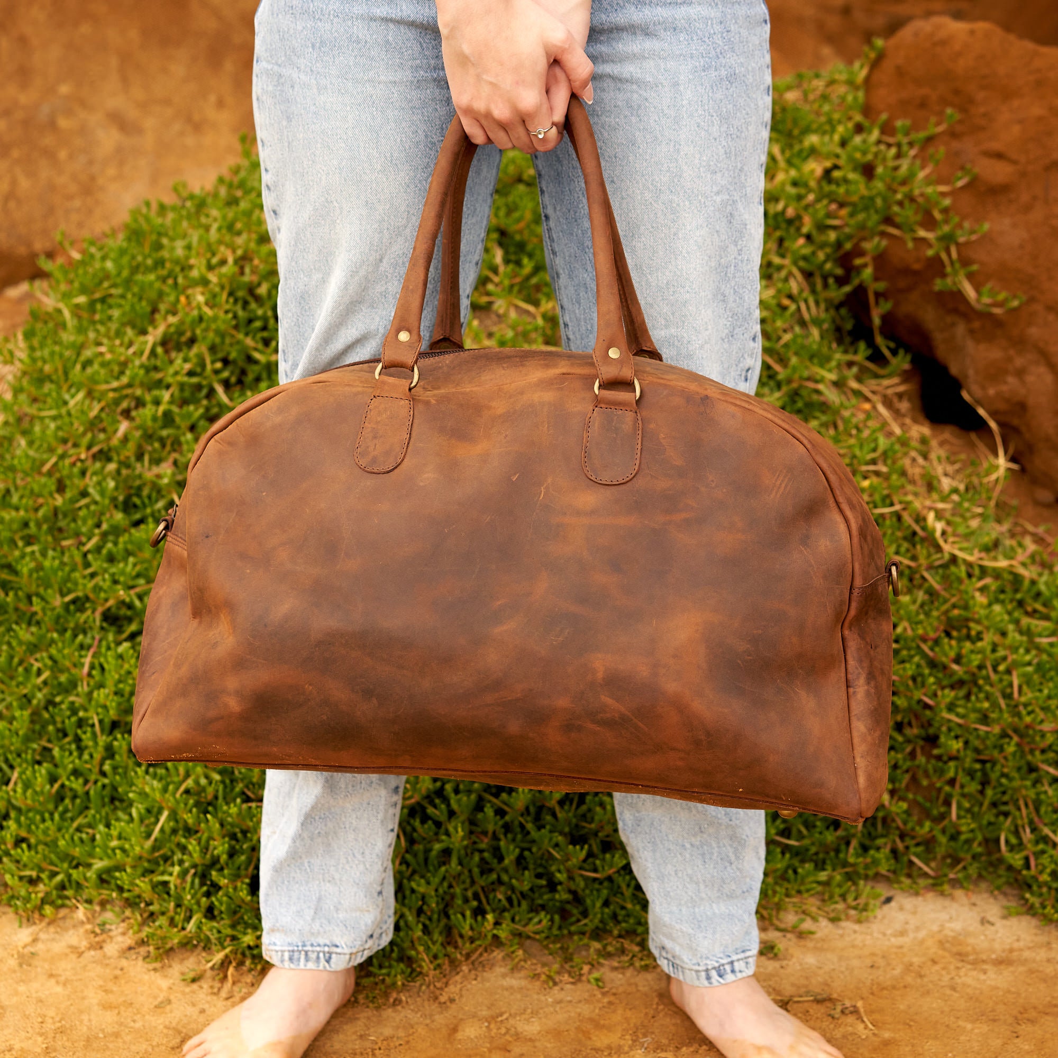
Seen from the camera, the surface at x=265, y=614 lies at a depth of 122.8 cm.
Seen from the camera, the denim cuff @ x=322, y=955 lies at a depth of 147.2 cm.
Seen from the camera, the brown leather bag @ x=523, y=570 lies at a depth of 120.3 cm.
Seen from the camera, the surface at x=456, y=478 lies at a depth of 121.9 cm.
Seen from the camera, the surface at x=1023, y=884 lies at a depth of 180.3 cm.
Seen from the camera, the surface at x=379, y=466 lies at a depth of 122.6 cm.
